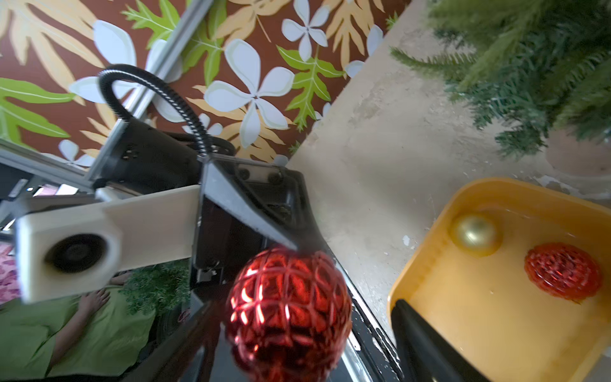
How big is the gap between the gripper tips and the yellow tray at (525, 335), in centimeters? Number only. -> 32.3
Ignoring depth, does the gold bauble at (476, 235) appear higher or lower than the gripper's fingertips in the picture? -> higher
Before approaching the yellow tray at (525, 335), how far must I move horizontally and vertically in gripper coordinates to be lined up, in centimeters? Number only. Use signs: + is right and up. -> 26.0, -16.8
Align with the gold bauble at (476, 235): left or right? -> right
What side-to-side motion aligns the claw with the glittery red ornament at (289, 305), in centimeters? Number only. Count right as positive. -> -0.6
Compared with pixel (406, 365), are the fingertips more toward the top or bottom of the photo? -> top
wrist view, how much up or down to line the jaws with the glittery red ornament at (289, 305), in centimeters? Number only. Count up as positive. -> 1.8
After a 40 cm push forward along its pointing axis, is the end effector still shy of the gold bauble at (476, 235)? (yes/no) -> no
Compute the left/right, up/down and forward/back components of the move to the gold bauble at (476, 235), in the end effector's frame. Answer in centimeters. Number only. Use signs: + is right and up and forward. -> 22.4, -8.7, 16.6
